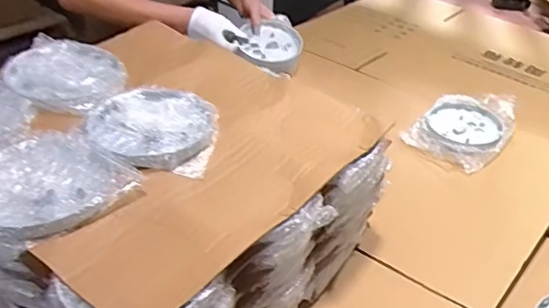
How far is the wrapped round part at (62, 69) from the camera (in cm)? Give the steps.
Endpoints: (6, 62), (122, 90)
Physical size ≈ 15.1 cm
Size in the image = √((122 − 6)² + (90 − 62)²) = 119 px
Focal length ≈ 520 px
Depth = focal length × physical size / size in the image = 520 × 15.1 / 119 = 66.0 cm
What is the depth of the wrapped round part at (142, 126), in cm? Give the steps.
Endpoints: (87, 116), (215, 139)
Physical size ≈ 14.8 cm
Size in the image = √((215 − 87)² + (139 − 116)²) = 130 px
Depth = focal length × physical size / size in the image = 520 × 14.8 / 130 = 59.2 cm
